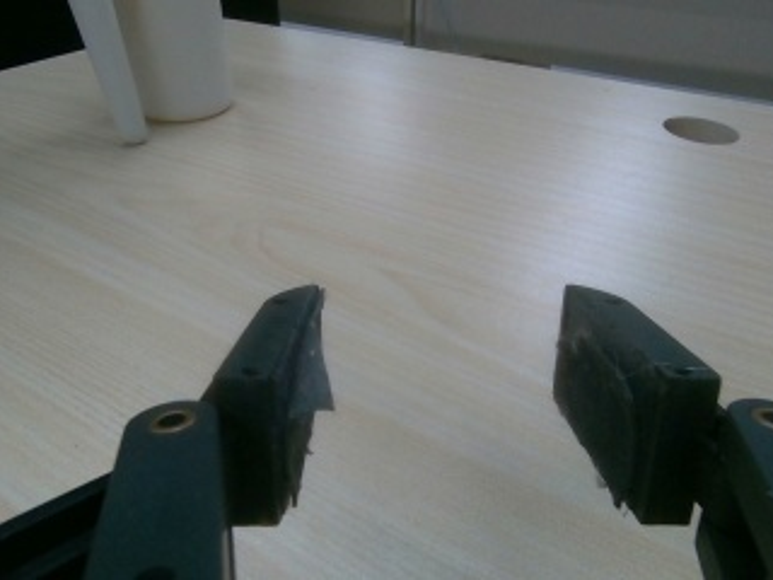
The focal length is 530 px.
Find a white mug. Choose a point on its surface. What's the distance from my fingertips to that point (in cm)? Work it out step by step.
Where the fingertips would meet: pixel (434, 320), depth ≈ 11.2 cm
White mug: pixel (153, 39), depth ≈ 32.7 cm
Ahead = object depth - fingertip depth = 32.7 - 11.2 = 21.5 cm
Right of the fingertips ≈ -15.9 cm
Down from the fingertips ≈ -16.3 cm
Total distance = √(ahead² + right² + down²) = √(21.5² + (-15.9)² + (-16.3)²) = 31.3 cm
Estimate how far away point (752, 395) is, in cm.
18.7
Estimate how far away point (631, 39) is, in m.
1.508
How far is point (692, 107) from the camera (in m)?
0.404
